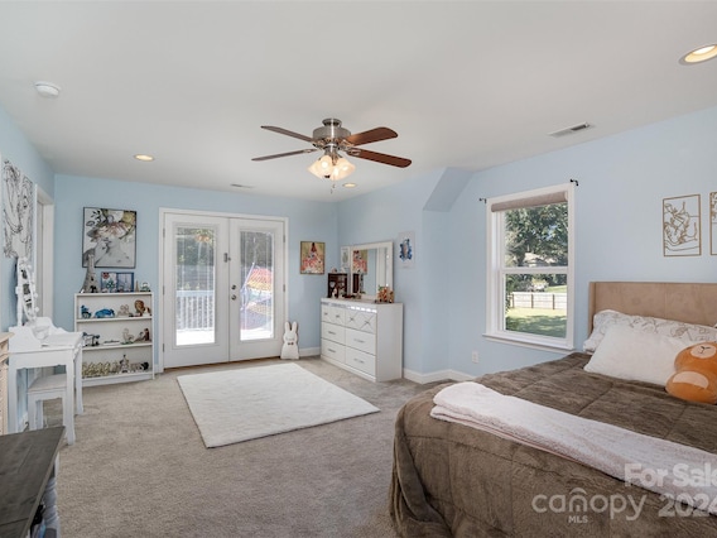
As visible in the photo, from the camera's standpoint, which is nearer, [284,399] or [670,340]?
[670,340]

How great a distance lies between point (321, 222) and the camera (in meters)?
6.27

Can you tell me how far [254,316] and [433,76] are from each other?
14.4 ft

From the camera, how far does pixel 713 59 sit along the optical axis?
2.14 metres

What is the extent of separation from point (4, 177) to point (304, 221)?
12.6 ft

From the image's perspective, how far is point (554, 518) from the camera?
1.31 m

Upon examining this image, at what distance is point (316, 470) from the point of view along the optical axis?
255cm

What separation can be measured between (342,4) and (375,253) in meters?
3.88

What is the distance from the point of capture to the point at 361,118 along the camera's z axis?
2821mm

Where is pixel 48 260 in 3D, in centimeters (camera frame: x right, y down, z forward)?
(-345, -9, 433)

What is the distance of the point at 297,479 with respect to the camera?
2.44 m

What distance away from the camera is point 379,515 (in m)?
2.08

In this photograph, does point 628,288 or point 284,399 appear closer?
point 628,288

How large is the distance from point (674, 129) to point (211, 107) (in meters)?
3.32

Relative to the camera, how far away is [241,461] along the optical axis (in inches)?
105

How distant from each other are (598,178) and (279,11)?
9.53 ft

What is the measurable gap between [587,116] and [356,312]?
319cm

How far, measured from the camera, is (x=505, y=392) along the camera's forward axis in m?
2.12

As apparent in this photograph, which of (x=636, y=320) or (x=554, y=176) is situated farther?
(x=554, y=176)

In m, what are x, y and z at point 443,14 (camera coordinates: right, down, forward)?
(0.37, -1.11, 1.73)

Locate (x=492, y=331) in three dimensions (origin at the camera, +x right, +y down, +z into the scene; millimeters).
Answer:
(1437, 670, 4268)

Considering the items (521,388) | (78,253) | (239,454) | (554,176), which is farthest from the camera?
(78,253)

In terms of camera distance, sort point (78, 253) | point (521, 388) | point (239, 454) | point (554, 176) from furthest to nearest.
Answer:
point (78, 253), point (554, 176), point (239, 454), point (521, 388)
